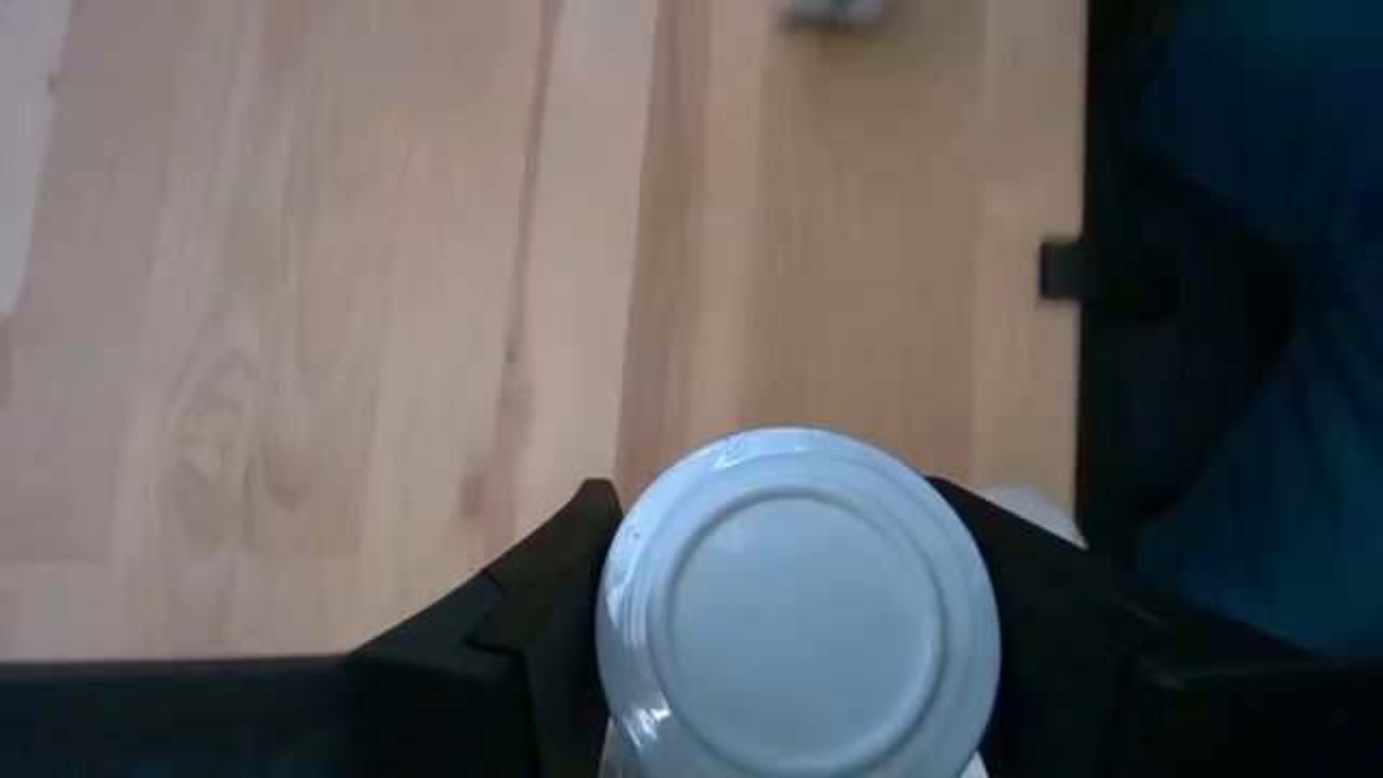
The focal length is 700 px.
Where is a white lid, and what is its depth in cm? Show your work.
Pixel: (800, 619)
Edge pixels: (599, 602), (992, 602)
Apparent span = 992 - 599 = 393 px
Actual span ≈ 4.4 cm
Depth = focal length · actual span / apparent span = 700 · 4.4 / 393 = 7.8 cm
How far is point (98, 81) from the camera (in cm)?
27.4
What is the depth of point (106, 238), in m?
0.269
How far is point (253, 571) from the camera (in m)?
0.261
